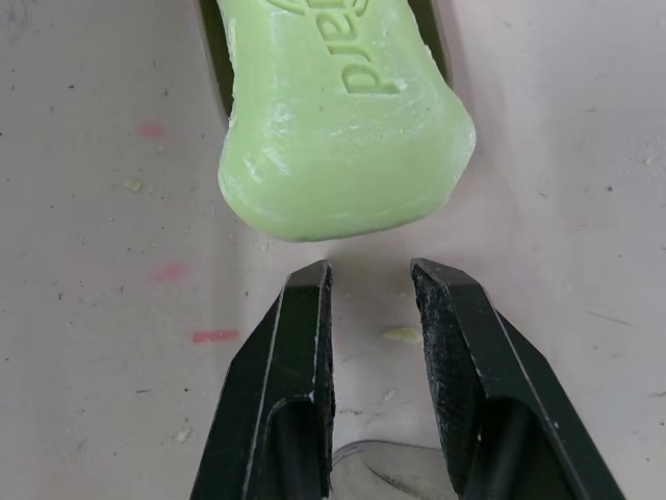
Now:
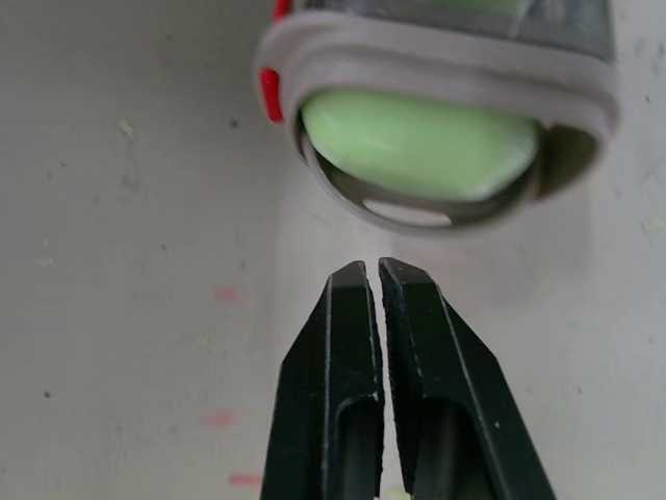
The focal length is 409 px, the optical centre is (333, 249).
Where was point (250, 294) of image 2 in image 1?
[181, 124]
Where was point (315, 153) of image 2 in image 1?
moved
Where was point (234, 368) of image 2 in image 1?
[177, 211]
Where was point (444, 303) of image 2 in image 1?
on the gripper
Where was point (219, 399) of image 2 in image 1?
[165, 249]
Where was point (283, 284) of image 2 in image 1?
[218, 108]
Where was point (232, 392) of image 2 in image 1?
[179, 239]
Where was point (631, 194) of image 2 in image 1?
out of view
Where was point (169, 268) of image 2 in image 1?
[83, 107]
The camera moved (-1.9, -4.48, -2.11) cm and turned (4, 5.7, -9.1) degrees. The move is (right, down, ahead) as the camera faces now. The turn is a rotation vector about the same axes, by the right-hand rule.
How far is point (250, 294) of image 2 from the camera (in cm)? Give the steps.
Match in image 1: (181, 124)
Lens distortion: small
Corrected for the turn = (181, 124) rotated by (-4, -5.7, 9.1) degrees = (157, 124)
Disparity in y = 124 - 294 = -170 px
Pixels from centre = 124 - 249 = -125 px
Depth = (focal length * move down - pixels from centre * move ahead) / disparity = (409 * (-4.48) - (-125) * (-2.11)) / (-170) = (-1832.32 - 263.75) / (-170) = -2096.07 / (-170) = 12.3 cm
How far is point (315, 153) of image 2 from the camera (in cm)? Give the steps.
Match in image 1: it moved, so can't triangulate
Depth: about 8.3 cm
